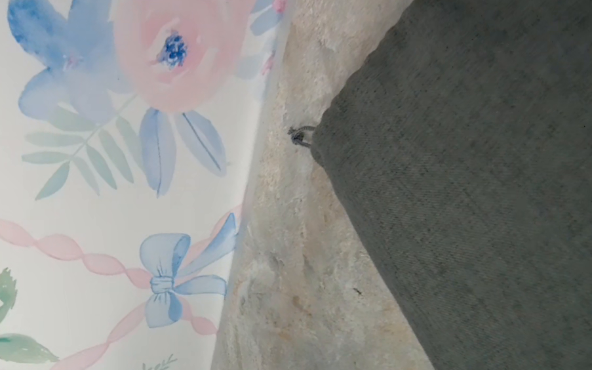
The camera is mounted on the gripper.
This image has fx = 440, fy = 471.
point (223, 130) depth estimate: 413 mm
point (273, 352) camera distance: 469 mm
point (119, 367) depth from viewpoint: 495 mm
